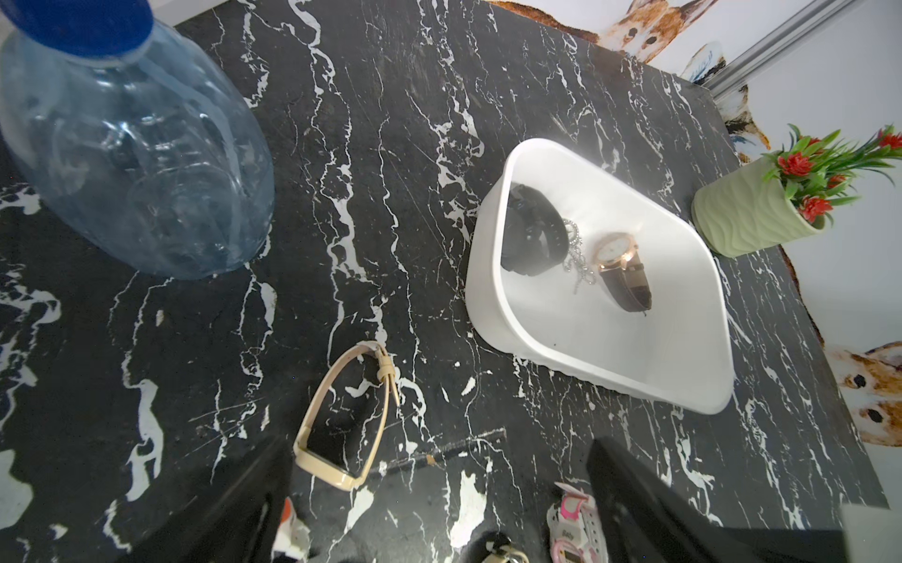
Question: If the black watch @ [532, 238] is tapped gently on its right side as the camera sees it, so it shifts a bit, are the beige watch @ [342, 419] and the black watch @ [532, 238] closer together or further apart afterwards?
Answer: closer together

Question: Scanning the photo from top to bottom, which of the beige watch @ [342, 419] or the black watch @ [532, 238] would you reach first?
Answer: the black watch

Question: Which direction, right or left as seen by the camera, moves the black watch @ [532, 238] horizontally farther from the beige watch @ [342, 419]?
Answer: right

